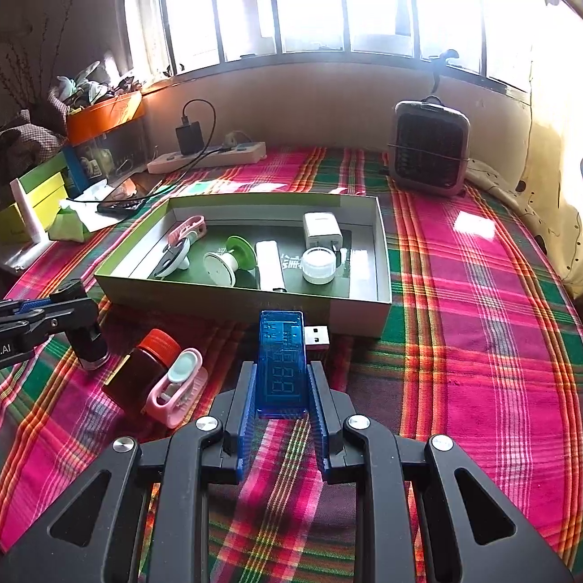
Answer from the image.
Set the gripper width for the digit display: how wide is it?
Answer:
2.2cm
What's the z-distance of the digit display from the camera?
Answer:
11.9cm
